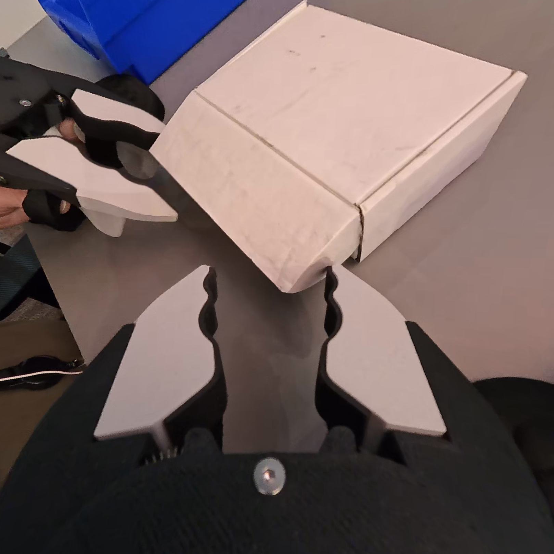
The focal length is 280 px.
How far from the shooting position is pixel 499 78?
138 mm

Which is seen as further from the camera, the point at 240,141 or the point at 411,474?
the point at 240,141

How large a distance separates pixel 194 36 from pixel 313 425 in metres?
0.40

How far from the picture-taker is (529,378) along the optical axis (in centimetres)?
13.2

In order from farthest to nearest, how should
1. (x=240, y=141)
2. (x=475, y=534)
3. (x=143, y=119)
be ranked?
(x=143, y=119) > (x=240, y=141) > (x=475, y=534)

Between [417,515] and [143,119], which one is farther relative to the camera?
[143,119]

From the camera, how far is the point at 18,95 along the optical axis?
0.17 metres

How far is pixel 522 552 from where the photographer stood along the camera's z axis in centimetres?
4.4

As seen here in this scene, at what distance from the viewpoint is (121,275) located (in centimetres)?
22.2

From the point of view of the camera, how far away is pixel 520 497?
5.0 centimetres

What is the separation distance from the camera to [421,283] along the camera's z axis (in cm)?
16.1

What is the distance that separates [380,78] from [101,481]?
0.657ft

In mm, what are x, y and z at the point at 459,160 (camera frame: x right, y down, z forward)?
(101, -65, 157)

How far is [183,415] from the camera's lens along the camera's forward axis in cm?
6.4

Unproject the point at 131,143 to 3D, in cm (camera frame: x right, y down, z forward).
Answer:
(-11.2, -10.2, 21.3)

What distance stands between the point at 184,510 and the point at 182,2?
407 mm

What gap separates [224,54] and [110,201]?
9.42 inches

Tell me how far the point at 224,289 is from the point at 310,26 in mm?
184

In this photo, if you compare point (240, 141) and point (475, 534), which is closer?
point (475, 534)

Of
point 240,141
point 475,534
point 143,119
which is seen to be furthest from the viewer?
point 143,119

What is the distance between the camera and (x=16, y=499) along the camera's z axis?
49mm

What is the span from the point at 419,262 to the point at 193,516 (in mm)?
164

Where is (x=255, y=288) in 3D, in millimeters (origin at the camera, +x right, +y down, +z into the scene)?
(-15, 8, 187)
